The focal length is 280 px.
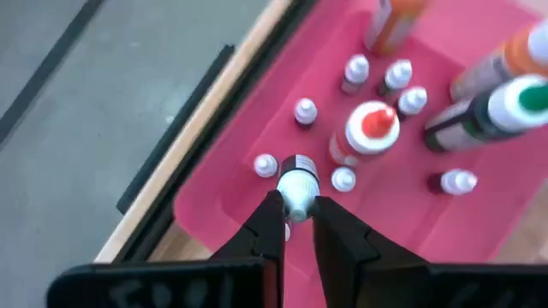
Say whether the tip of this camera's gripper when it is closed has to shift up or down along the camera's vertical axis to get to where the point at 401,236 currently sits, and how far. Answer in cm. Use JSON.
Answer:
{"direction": "down", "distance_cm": 4.9}

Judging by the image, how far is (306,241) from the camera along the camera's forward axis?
0.241 meters

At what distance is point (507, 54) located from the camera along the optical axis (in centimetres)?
17.8

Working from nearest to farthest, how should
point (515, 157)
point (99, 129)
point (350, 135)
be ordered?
point (350, 135) → point (515, 157) → point (99, 129)

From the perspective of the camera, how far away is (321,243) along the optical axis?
90mm

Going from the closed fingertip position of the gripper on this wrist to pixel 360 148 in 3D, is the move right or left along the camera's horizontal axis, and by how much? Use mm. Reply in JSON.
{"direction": "right", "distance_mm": 37}

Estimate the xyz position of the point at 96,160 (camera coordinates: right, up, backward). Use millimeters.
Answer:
(-775, -17, -1185)

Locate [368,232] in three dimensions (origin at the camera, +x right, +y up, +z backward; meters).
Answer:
(0.024, -0.020, -0.073)

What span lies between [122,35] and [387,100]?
4.485ft

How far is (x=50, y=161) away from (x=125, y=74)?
0.503m

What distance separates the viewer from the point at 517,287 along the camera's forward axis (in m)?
0.037

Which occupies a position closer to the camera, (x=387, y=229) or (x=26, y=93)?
(x=387, y=229)

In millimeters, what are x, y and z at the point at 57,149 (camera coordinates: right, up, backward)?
(-961, 32, -1207)

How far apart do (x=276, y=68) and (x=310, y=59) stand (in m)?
0.079

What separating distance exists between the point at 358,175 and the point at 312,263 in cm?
8.6

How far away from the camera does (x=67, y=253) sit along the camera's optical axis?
1.153m

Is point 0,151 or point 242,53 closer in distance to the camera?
point 242,53

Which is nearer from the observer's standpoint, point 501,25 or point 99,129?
point 501,25

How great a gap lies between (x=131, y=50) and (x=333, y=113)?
1276mm

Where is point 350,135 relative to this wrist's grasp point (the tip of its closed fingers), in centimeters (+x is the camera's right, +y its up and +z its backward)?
(3.2, 3.1, -4.7)

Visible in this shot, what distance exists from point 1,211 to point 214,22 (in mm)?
1243

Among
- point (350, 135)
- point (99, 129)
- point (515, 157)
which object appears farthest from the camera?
point (99, 129)

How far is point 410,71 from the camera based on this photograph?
0.207 m

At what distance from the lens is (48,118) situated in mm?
1227

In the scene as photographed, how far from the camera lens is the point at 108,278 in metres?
0.035

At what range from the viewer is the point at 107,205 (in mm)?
1160

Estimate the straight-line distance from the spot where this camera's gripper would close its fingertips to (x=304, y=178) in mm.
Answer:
11
